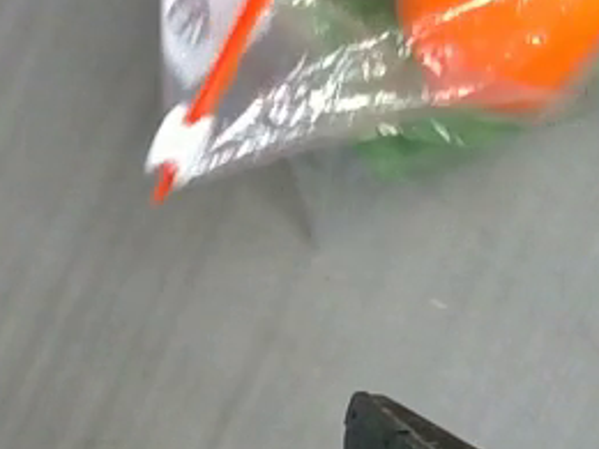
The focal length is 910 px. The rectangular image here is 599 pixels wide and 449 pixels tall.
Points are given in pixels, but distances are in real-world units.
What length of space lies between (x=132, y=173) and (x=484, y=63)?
0.604ft

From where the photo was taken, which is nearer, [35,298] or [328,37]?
[328,37]

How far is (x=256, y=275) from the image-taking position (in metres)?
0.381

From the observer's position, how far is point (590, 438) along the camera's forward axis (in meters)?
0.373

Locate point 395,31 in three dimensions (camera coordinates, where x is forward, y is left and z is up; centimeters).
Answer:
(24.0, -2.3, 4.8)

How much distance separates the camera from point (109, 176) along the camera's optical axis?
386mm

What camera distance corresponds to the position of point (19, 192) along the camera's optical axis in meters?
0.384

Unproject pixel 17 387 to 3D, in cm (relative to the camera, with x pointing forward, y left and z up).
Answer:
(37.0, 12.0, -7.0)

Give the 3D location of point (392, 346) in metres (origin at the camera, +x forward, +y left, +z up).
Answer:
(0.377, -0.037, -0.050)

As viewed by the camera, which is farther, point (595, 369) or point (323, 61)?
point (595, 369)

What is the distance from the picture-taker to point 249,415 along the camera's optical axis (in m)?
0.371

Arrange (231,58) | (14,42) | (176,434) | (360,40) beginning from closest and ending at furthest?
1. (231,58)
2. (360,40)
3. (176,434)
4. (14,42)

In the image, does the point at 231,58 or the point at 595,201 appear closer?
the point at 231,58

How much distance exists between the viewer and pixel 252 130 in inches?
8.98

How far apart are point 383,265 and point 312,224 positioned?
34 millimetres

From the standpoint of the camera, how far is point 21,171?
1.266ft

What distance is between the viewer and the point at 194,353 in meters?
0.374

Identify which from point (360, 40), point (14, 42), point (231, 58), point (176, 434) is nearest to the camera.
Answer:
point (231, 58)

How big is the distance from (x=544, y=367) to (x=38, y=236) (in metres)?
0.215

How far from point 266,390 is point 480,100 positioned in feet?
0.551

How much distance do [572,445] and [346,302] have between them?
0.338 feet

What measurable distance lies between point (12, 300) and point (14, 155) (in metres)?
0.064

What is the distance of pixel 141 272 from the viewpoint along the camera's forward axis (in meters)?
0.380
